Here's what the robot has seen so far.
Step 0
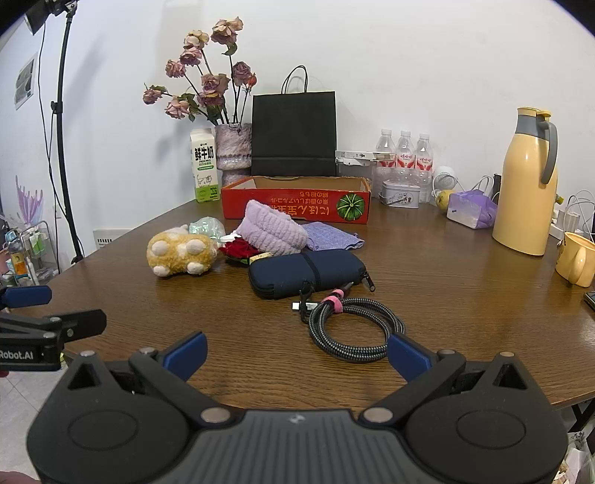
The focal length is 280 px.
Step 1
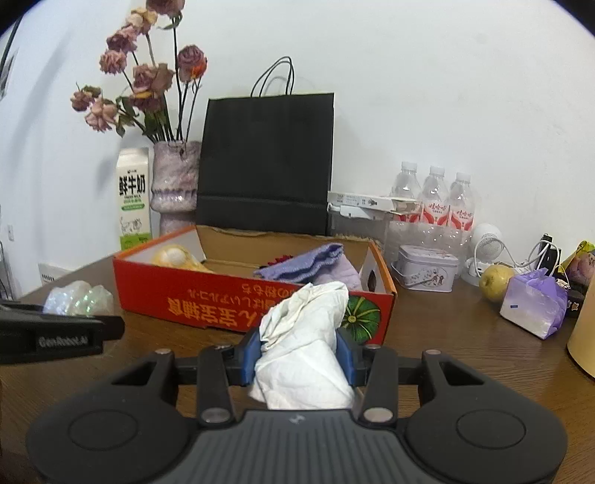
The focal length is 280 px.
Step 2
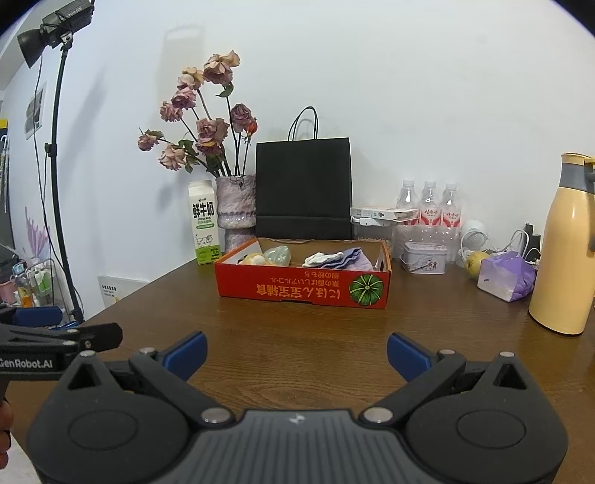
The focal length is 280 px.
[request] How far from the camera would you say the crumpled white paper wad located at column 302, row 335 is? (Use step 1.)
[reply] Its depth is about 4.6 in.
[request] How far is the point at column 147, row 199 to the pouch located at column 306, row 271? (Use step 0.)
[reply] Looks like 40.3 in.
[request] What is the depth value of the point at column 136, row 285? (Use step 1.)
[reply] 11.4 in, roughly.
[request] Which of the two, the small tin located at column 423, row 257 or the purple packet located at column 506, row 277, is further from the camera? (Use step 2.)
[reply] The small tin is more distant.
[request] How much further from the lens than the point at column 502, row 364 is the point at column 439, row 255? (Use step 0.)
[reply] My estimate is 14.0 in.
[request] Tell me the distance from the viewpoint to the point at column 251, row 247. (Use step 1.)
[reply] It's about 19.4 in away.
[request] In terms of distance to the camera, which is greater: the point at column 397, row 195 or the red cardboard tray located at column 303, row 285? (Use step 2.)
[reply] That would be the point at column 397, row 195.
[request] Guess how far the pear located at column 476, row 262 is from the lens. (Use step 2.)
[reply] It's about 21.8 in away.
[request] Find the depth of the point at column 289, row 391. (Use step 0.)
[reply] Approximately 7.7 in.
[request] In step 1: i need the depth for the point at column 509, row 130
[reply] It's 17.3 in away.
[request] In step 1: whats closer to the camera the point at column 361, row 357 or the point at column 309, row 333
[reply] I'd say the point at column 361, row 357.
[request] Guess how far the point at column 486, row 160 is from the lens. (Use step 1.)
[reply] I'd say 18.8 in.
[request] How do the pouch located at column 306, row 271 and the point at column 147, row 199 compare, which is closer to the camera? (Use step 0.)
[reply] Closer: the pouch located at column 306, row 271
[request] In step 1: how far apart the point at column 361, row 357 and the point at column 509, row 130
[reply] I get 26.8 in.
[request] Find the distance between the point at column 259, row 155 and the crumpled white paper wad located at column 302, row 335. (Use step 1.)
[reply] The distance is about 16.7 in.
